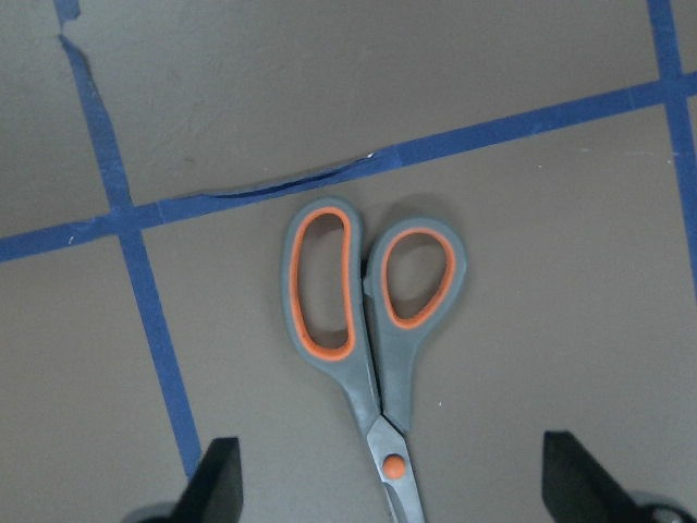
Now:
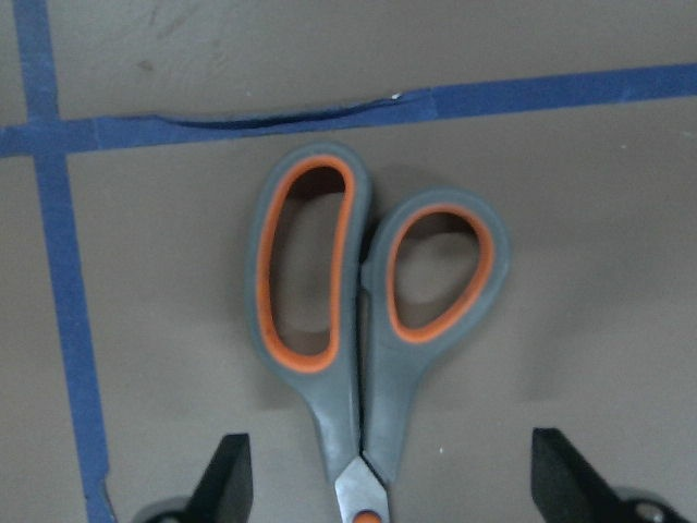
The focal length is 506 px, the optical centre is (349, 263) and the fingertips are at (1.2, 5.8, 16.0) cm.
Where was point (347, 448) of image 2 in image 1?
[372, 411]
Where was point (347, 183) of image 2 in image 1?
[345, 223]
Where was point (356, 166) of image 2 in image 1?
[349, 210]
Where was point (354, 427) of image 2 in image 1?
[374, 395]
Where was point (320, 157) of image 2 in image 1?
[323, 208]
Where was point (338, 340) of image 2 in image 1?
[353, 335]
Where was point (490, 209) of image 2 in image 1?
[448, 227]
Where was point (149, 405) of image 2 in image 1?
[224, 401]
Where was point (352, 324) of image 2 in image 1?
[362, 321]
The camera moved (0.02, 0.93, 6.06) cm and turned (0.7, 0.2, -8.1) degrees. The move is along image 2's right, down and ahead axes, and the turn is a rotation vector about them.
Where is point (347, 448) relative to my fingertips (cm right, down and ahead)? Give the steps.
Match in image 1: (372, 411)
Lens distortion: small
With the camera's turn undone = (372, 411) rotated by (-0.7, -0.2, 8.1) degrees = (349, 419)
Disparity in y = 419 − 448 = -29 px
Pixels from centre = 419 − 263 = 156 px
Depth = (focal length × move down − pixels from centre × move ahead) / disparity = (506 × 0.93 − 156 × 6.06) / (-29) = (470.58 − 945.36) / (-29) = -474.78 / (-29) = 16.4 cm
Right of the camera = (x − centre x) × depth / focal length = (347 − 349) × 16.4 / 506 = -0.1 cm
Down from the camera = (y − centre y) × depth / focal length = (448 − 263) × 16.4 / 506 = 6.0 cm
From the fingertips = (right, down, depth) − fingertips = (-0.1, 6.0, 16.4) − (1.2, 5.8, 16.0) = (-1.3, 0.2, 0.4) cm
Between the fingers? yes
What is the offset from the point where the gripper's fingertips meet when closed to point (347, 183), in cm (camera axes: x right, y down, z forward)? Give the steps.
Match in image 1: (345, 223)
Lens distortion: small
With the camera's turn undone = (345, 223) rotated by (-0.7, -0.2, 8.1) degrees = (348, 229)
Disparity in y = 229 − 183 = 46 px
Pixels from centre = 229 − 263 = -34 px
Depth = (focal length × move down − pixels from centre × move ahead) / disparity = (506 × 0.93 − (-34) × 6.06) / 46 = (470.58 − (-206.04)) / 46 = 676.62 / 46 = 14.7 cm
Right of the camera = (x − centre x) × depth / focal length = (347 − 349) × 14.7 / 506 = -0.1 cm
Down from the camera = (y − centre y) × depth / focal length = (183 − 263) × 14.7 / 506 = -2.3 cm
From the fingertips = (right, down, depth) − fingertips = (-0.1, -2.3, 14.7) − (1.2, 5.8, 16.0) = (-1.3, -8.1, -1.3) cm
Between the fingers? no
